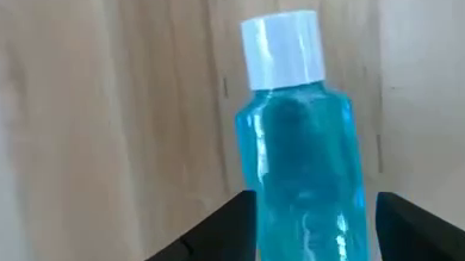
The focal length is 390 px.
Q: What's the grasp width for the white cap? In metres, please.
A: I'd say 0.023 m.
